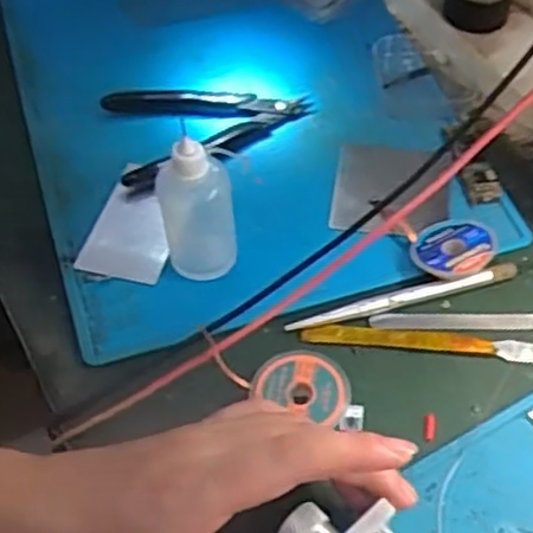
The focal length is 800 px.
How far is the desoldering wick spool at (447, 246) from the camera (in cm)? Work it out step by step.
Edges: (409, 249), (495, 249)
Actual size parallel to the image plane: about 4.7 cm
Apparent size = 495 - 409 = 86 px
Depth = focal length * actual size / apparent size = 800 * 4.7 / 86 = 43.7 cm
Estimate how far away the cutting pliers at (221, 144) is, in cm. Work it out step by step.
Edges: (101, 100), (311, 107)
Actual size parallel to the image plane: about 12.7 cm
Apparent size = sqrt((311 - 101)^2 + (107 - 100)^2) = 210 px
Depth = focal length * actual size / apparent size = 800 * 12.7 / 210 = 48.4 cm
